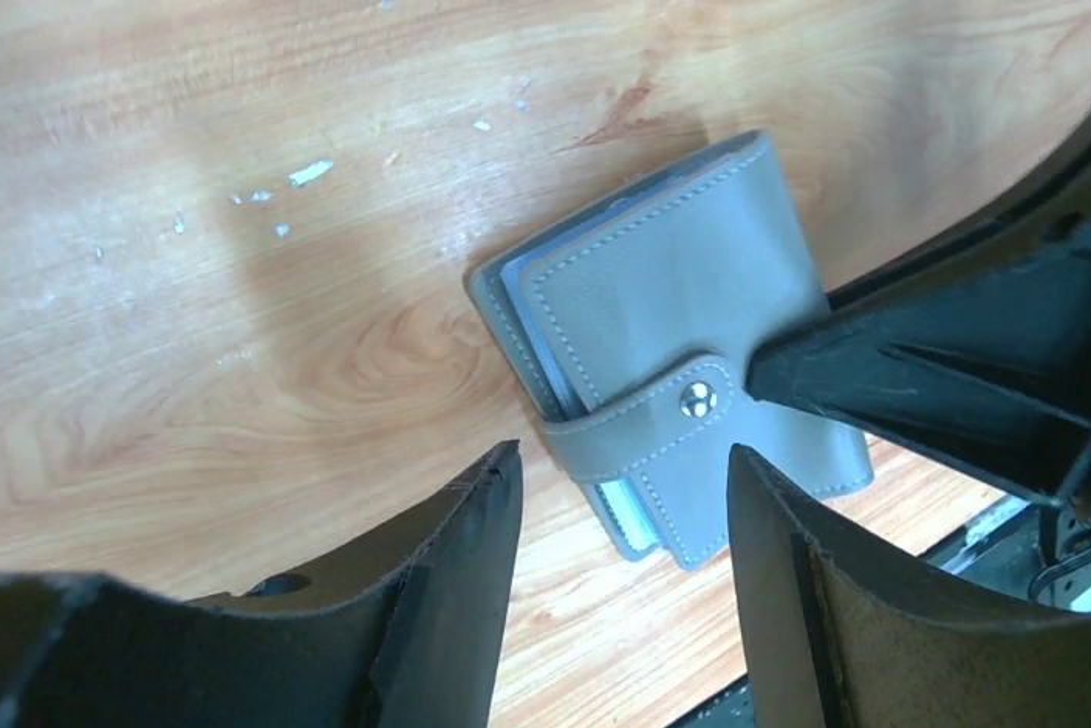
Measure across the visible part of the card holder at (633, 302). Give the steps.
True size ≈ 8.1 cm
Edge pixels: (544, 432), (823, 298)
Apparent size = sqrt((823 - 544)^2 + (432 - 298)^2) = 310 px
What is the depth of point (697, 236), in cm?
15.6
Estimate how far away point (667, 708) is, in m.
0.239
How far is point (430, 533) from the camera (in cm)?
9.1
